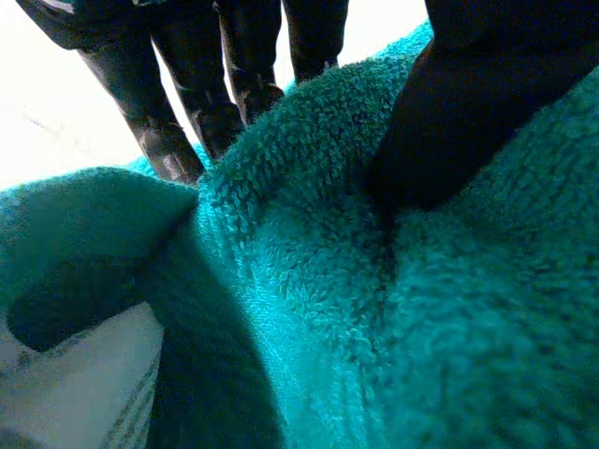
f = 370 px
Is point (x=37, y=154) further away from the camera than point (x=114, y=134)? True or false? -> False.
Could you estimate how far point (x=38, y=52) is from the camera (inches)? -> 16.5 inches.
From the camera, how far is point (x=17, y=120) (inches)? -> 16.4 inches.
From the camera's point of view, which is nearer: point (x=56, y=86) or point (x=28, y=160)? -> Point (x=28, y=160).
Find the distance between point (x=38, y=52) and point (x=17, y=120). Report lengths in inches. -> 3.2 inches.
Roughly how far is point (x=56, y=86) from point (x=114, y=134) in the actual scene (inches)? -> 3.1 inches.
